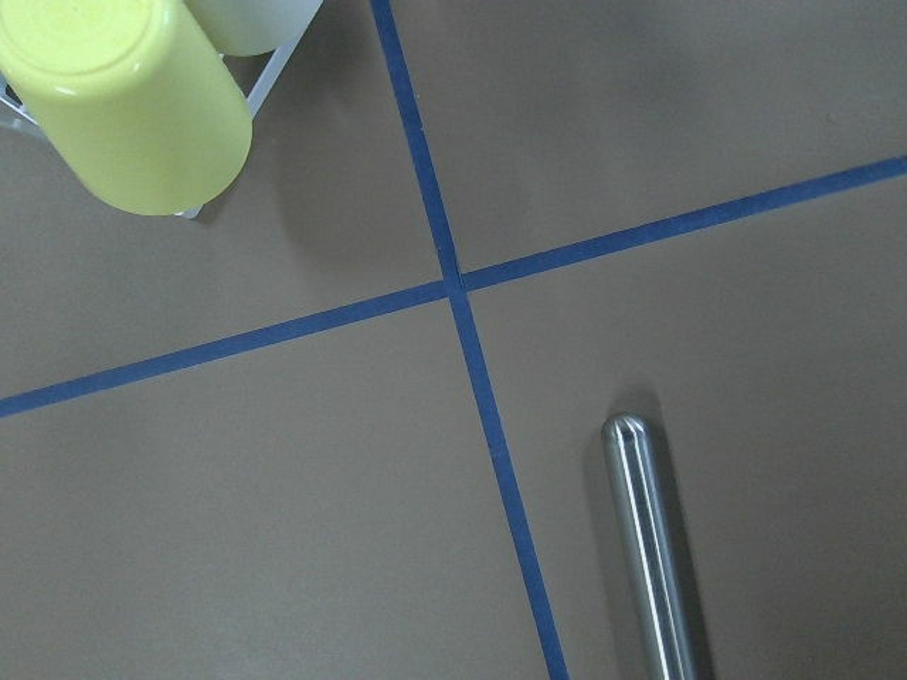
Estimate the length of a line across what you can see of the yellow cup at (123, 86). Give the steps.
Physical size ~ 6.4 cm
Opposite edges: (49, 139), (202, 31)
Size in pixels = sqrt((202 - 49)**2 + (139 - 31)**2) = 187 px
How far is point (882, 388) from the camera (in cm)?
33.6
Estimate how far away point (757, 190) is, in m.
0.336
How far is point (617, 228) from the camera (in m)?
0.341
